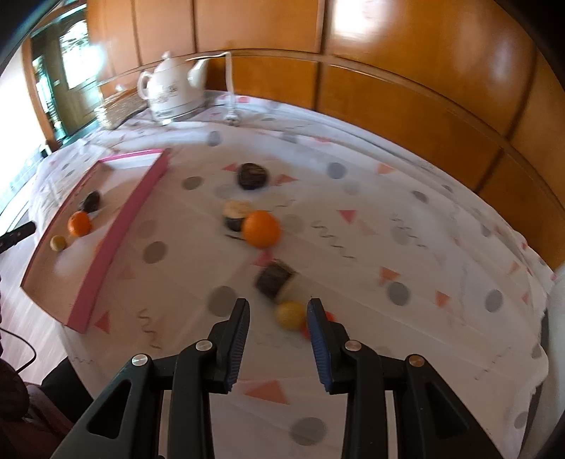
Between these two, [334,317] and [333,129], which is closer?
[334,317]

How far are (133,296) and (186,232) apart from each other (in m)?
0.098

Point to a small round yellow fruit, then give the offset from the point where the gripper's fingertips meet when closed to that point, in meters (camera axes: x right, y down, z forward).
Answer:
(290, 315), offset (0.009, 0.022, 0.049)

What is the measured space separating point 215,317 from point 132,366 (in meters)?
0.131

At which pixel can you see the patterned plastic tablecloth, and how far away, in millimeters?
(388, 226), 263 millimeters

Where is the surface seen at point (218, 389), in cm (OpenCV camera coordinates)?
(-2.1, 5.1, 6.3)

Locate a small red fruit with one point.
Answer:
(328, 316)

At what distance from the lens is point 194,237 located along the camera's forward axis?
0.237m

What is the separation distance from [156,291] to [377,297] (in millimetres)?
230

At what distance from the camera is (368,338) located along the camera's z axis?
0.183m

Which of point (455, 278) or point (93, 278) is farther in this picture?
point (455, 278)

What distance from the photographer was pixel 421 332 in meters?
0.182

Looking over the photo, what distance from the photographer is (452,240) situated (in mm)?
232

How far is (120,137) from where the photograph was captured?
1.375 ft

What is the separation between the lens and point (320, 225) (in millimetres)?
259

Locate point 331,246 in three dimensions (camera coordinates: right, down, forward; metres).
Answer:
(0.061, 0.000, 0.243)

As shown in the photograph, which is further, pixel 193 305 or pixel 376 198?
pixel 376 198

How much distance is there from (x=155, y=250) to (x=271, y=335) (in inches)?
6.34

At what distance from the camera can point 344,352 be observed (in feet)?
0.238

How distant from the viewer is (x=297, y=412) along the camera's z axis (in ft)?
0.465
